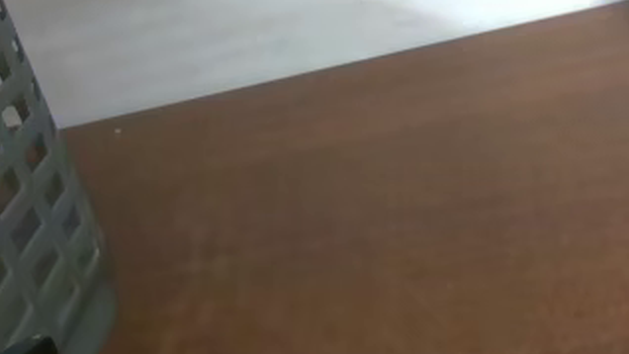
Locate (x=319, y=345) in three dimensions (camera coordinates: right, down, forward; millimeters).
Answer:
(4, 85, 335)

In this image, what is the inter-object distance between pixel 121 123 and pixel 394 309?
423 millimetres

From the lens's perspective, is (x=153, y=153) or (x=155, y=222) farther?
(x=153, y=153)

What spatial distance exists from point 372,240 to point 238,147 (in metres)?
0.194

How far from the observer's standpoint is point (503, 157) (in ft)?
1.375

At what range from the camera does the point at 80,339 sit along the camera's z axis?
370 mm

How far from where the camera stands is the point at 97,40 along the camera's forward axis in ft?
2.184

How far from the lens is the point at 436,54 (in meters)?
0.587

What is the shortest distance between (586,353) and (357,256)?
14.6cm

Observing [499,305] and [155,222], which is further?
[155,222]

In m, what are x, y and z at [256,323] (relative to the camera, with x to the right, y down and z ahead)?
(-0.031, 0.080, 0.363)

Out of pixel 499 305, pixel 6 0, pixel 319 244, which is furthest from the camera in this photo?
pixel 6 0

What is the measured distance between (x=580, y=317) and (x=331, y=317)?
128 mm

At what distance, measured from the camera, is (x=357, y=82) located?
586 millimetres

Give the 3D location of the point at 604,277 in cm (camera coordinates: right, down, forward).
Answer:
(14.4, 5.1, 30.8)

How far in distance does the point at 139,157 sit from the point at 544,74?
1.166 ft

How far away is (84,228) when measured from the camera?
382mm

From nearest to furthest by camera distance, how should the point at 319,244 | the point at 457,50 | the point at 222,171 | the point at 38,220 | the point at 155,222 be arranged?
1. the point at 38,220
2. the point at 319,244
3. the point at 155,222
4. the point at 222,171
5. the point at 457,50

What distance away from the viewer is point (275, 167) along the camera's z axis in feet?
1.645

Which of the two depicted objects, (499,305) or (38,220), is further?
(38,220)

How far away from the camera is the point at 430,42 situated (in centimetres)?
61.3

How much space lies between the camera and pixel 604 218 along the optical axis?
342 millimetres

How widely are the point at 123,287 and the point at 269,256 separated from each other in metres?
0.098
